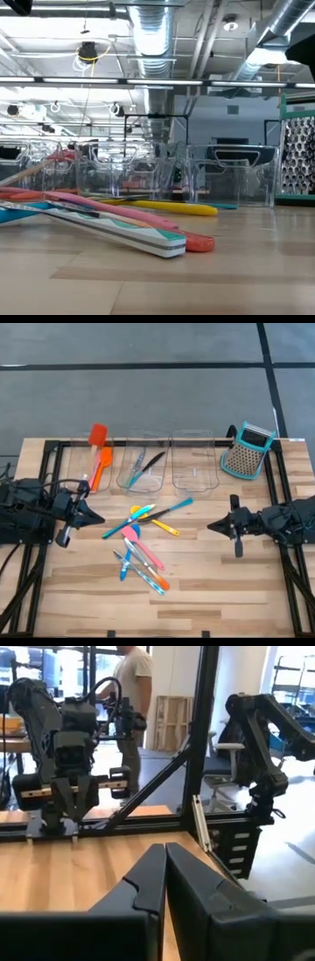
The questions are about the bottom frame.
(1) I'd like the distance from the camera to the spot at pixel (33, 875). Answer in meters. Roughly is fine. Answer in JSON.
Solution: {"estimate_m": 0.57}
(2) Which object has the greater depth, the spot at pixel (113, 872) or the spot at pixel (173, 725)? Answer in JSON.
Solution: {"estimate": "spot at pixel (173, 725)"}
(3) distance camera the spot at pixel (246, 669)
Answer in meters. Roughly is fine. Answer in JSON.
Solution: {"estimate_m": 4.12}
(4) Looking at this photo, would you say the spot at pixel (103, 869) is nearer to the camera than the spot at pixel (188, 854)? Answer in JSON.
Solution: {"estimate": false}
